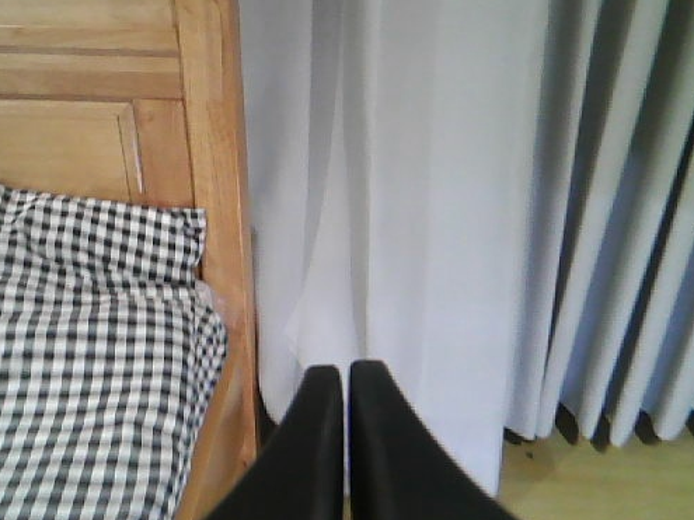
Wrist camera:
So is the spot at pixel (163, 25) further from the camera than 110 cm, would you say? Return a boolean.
false

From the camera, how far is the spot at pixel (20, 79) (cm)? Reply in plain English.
About 82.7 cm.

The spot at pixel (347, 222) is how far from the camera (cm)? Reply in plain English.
That's 99.5 cm.

